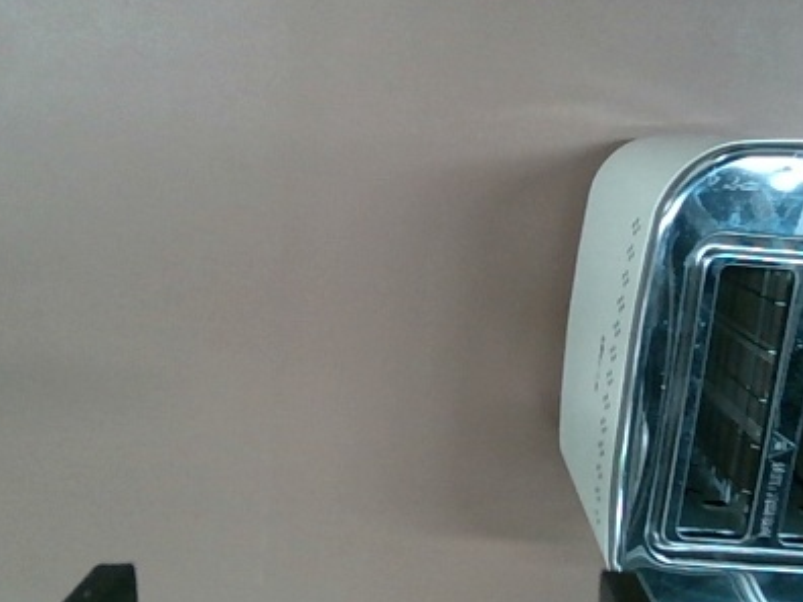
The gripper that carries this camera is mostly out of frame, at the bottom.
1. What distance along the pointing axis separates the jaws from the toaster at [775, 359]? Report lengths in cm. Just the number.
21.2
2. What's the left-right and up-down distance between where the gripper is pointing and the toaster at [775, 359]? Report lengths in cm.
18.0 right / 0.7 up
